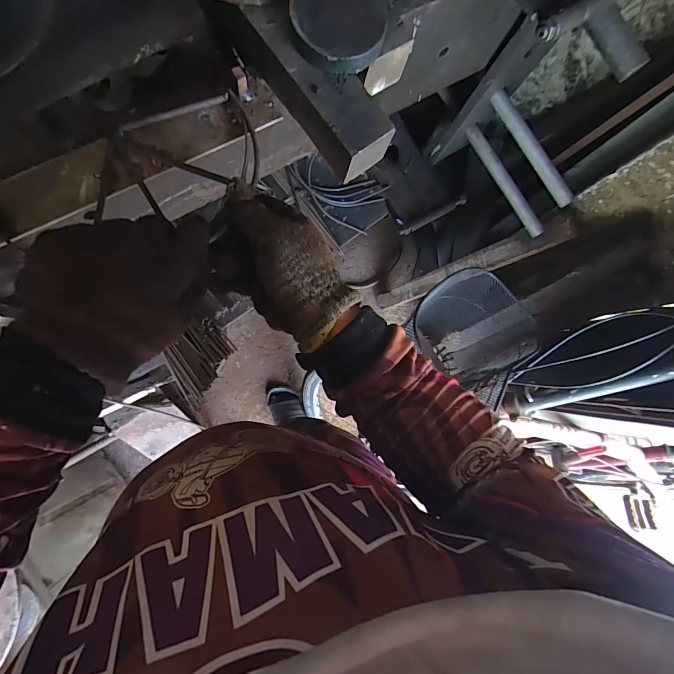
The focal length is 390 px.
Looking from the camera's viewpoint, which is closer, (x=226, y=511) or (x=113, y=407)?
(x=226, y=511)

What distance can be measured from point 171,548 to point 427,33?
566mm

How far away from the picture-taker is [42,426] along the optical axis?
232 mm

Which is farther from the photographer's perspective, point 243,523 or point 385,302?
point 385,302

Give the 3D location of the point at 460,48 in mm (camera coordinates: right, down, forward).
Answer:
(166, -388, 519)

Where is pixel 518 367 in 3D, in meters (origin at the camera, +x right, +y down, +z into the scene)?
(0.344, 0.058, 0.731)

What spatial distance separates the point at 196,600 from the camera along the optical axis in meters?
0.209

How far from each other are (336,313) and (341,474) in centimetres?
12.6

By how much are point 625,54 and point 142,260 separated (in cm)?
60.5

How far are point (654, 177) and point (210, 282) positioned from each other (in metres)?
0.800

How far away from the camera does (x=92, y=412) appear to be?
0.873 feet

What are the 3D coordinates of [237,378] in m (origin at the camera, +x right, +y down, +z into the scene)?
(-0.329, 0.136, 1.272)

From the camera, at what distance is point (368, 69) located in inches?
13.50

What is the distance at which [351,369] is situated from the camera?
1.036ft

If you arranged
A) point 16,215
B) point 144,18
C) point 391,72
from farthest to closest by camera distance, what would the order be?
point 144,18 > point 391,72 > point 16,215

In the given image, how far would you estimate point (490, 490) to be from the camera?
0.918 ft

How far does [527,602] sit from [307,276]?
0.753 feet

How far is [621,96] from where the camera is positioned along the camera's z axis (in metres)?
0.729

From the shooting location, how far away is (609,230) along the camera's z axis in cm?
80.9

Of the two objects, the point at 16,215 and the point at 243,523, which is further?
the point at 16,215

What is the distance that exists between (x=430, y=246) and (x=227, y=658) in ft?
4.106

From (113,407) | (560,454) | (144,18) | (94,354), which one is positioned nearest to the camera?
(94,354)

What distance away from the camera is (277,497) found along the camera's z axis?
27.2cm
